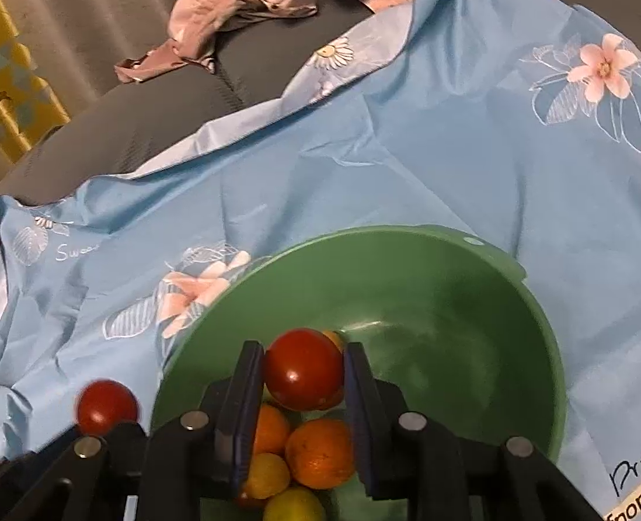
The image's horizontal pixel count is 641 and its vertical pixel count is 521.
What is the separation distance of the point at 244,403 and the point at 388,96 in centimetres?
46.1

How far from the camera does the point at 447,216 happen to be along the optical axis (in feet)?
1.010

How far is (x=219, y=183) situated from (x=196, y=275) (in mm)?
192

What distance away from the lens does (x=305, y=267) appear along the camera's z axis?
0.742ft

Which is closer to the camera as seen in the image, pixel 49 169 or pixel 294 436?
pixel 294 436

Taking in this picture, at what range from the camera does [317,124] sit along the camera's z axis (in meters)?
0.487

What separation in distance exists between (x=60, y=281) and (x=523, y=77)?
2.530 ft

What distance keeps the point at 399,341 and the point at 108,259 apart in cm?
44.5

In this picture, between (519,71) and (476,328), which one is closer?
(476,328)

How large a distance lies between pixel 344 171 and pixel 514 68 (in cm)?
30.7

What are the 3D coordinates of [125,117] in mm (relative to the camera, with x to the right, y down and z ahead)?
(-326, -242, 505)

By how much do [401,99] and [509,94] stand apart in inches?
6.08

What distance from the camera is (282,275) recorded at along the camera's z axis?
0.745ft

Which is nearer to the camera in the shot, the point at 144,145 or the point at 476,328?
the point at 476,328

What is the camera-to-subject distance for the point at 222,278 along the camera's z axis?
0.289m

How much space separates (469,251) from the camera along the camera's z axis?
17.0 cm

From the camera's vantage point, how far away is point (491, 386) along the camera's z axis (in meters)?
0.180

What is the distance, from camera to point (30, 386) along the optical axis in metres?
0.308

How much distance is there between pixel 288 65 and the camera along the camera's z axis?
0.502 meters

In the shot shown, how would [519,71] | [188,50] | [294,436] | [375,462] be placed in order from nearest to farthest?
1. [375,462]
2. [294,436]
3. [519,71]
4. [188,50]

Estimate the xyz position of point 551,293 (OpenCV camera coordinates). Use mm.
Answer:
(169, 24, 222)

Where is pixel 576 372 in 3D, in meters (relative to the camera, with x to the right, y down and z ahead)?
(0.162, 0.070, 0.176)

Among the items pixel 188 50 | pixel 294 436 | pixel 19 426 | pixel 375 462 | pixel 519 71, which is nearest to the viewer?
pixel 375 462
